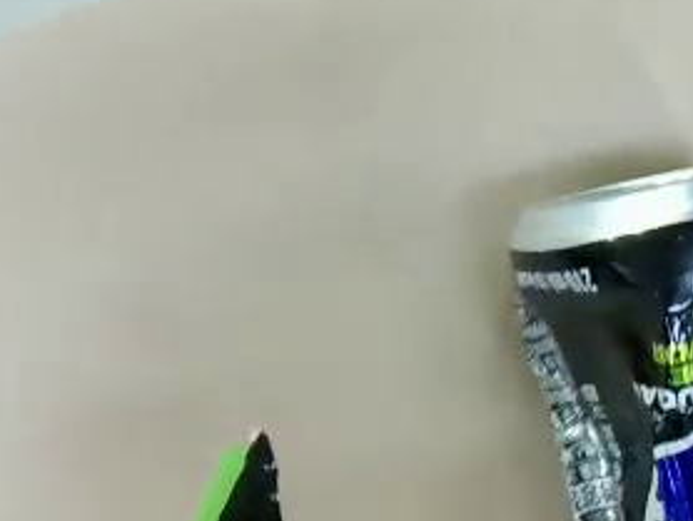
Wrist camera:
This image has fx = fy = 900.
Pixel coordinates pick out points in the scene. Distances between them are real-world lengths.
Query: how far apart point (602,215) and point (255,245)
Result: About 7.8 cm.
Query: Does the camera see point (602,215) at a greater distance than point (464,253)?
Result: No.
Query: How far would I have to move to get from point (464,253) to point (597,325) in a straight line?
Result: About 4.8 cm.
Query: closer one? point (255,245) / point (597,325)
Result: Point (597,325).
Query: Checking: how far is point (557,170) from point (86,145)?
Result: About 10.0 cm.
Query: please estimate depth for point (86,145)
Result: About 19.0 cm.
